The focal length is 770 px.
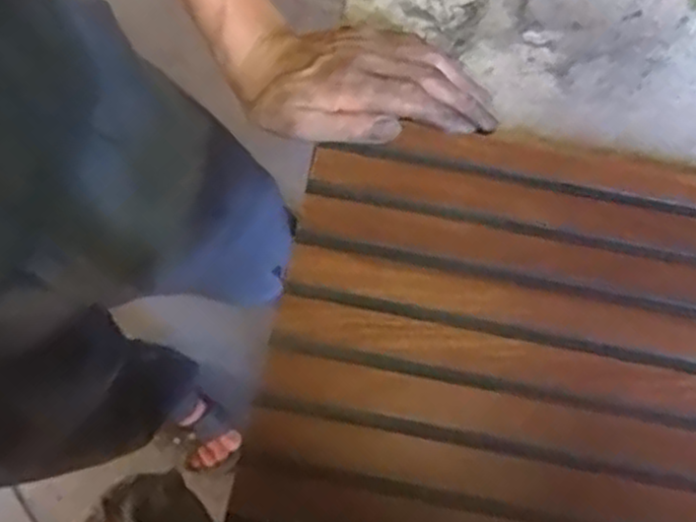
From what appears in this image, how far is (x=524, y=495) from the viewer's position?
419 millimetres

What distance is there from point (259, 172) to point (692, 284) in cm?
52.6

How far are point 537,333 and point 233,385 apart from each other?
86.3 centimetres

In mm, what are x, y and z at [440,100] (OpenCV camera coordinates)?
(58, -100, 470)

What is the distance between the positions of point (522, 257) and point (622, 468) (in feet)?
0.418

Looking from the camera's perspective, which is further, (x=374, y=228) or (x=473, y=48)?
(x=473, y=48)

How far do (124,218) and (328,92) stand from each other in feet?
0.610

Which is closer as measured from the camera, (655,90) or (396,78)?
(396,78)

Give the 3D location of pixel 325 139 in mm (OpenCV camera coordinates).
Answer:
(-13, -76, 474)

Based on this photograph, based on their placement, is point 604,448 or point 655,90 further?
point 655,90

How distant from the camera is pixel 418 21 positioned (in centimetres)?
52.7

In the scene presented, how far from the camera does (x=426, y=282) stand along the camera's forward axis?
0.451 metres

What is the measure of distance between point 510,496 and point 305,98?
255 millimetres

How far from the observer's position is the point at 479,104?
49.2 centimetres

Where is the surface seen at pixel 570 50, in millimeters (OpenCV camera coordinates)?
(155, -147, 521)

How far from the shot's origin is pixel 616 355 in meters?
0.439

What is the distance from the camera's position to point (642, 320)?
0.444 meters

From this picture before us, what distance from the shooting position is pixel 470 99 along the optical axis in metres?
0.488

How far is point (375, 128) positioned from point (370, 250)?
0.076 meters

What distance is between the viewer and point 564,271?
1.485 ft

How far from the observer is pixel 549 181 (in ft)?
1.544
